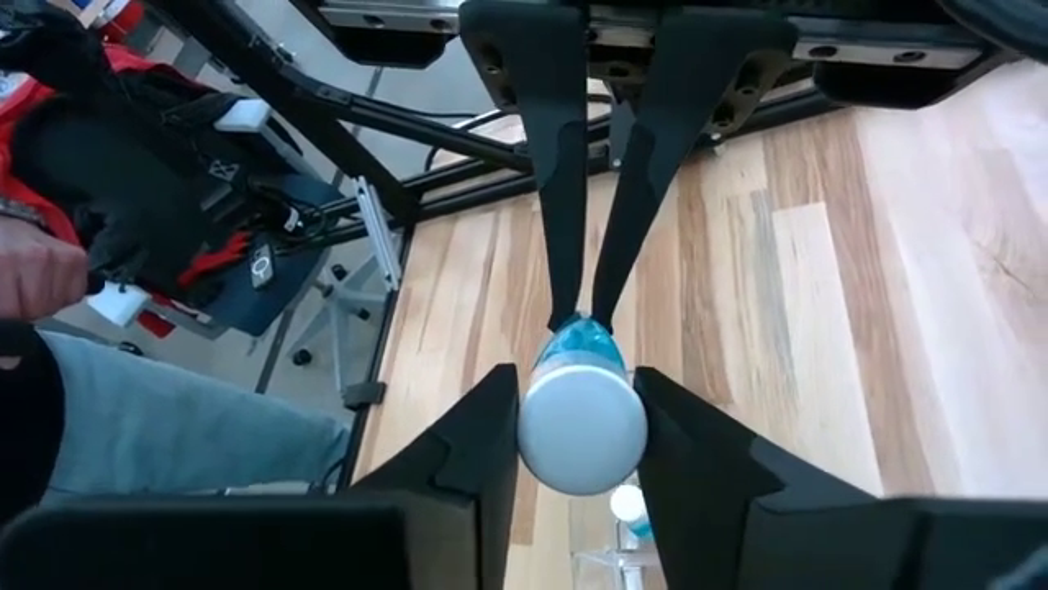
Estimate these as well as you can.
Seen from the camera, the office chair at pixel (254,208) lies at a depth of 778 mm.
